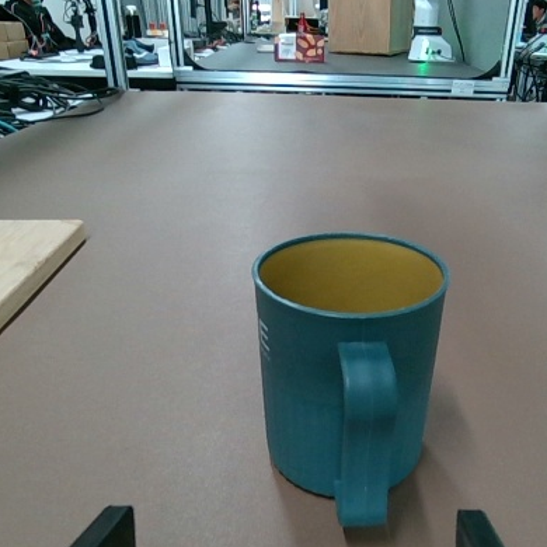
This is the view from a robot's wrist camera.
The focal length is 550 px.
How far do you have to raise or lower the gripper, in its own frame, to point straight at the cup at 348,300? Reply in plain English. I'd say 5.9 centimeters up.
How far forward is the cup at 348,300, measured from the fingertips along where the gripper points? Reply in plain English. Looks like 10.6 centimeters.
Looking at the image, how far left or right of the fingertips is the cup at 348,300? Reply in plain English. It comes to 1.8 centimeters right.
